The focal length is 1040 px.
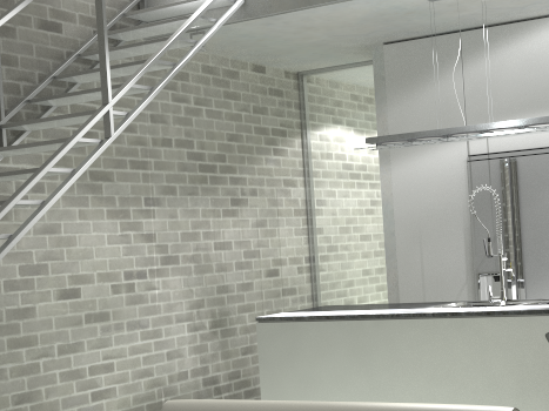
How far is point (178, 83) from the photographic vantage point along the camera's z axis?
26.5 feet

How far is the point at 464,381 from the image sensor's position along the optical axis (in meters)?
5.94

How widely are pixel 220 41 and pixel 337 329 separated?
2672 mm

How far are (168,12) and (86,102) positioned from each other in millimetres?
875

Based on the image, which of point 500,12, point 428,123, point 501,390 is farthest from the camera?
point 428,123

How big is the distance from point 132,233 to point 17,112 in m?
1.32

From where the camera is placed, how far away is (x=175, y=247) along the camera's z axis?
25.8 ft

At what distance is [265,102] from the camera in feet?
29.7

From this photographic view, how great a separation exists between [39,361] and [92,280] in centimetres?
71

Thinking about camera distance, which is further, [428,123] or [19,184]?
[428,123]

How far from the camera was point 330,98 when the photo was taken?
9.37 metres

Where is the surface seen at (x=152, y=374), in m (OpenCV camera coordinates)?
(-0.88, 1.22, 7.53)

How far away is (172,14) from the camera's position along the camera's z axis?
7.51m

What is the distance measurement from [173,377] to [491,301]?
105 inches

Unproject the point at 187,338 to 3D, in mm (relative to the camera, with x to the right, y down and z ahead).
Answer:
(-655, 1010, 7901)

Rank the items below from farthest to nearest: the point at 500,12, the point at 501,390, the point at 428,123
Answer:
the point at 428,123, the point at 500,12, the point at 501,390

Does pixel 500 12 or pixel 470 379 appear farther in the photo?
pixel 500 12

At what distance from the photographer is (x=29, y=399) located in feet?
21.5

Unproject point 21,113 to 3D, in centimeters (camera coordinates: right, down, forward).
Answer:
(-158, -57, 670)

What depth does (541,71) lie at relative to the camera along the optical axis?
7.64m

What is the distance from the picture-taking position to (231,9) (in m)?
7.12

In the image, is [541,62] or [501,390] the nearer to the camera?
[501,390]

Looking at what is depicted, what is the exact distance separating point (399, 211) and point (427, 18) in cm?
159
